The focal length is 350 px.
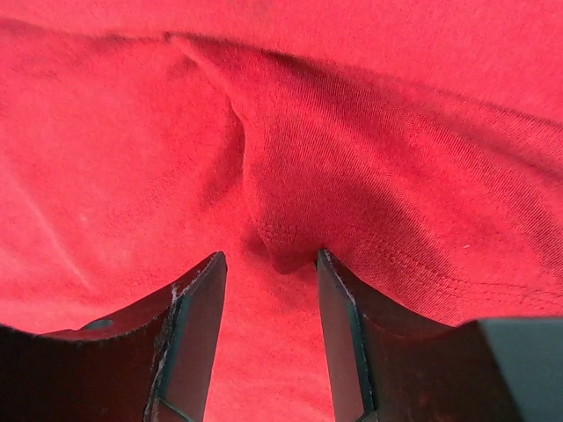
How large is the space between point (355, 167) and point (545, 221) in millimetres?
71

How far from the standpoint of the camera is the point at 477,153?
0.119 m

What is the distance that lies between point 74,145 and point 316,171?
118 mm

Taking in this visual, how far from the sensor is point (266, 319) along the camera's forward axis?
0.175 meters

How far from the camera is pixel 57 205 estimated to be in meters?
0.179

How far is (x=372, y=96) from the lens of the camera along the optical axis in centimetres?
11.4

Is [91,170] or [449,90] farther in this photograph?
[91,170]

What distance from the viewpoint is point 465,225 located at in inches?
5.06

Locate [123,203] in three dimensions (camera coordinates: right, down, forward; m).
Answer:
(-0.077, -0.005, 0.168)

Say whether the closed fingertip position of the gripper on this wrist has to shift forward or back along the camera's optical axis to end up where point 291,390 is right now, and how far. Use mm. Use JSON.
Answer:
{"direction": "forward", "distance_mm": 43}

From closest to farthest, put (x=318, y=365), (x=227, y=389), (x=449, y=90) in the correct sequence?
(x=449, y=90)
(x=318, y=365)
(x=227, y=389)

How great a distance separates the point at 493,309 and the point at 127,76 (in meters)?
0.177

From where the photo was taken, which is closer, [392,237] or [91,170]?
[392,237]

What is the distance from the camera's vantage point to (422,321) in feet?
0.249

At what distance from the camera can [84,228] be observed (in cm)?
18.0

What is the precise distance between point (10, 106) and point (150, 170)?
0.079 meters

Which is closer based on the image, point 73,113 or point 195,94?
point 195,94

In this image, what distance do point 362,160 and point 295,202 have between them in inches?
1.13

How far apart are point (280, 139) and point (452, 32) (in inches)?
2.42

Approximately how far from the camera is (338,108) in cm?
11.4

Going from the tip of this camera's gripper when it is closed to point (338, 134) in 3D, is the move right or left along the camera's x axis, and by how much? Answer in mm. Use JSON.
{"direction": "right", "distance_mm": 24}

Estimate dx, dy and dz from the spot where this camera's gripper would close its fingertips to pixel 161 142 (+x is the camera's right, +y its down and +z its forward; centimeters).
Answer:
(-4.7, -5.0, 0.1)

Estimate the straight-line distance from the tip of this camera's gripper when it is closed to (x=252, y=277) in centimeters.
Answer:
2.4

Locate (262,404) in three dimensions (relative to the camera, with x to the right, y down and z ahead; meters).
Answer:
(-0.012, 0.112, 0.202)

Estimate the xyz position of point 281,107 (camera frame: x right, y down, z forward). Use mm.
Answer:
(-1, -35, 113)

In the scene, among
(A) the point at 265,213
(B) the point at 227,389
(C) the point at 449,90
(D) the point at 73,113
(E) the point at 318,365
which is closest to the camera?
(C) the point at 449,90

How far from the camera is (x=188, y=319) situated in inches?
3.50
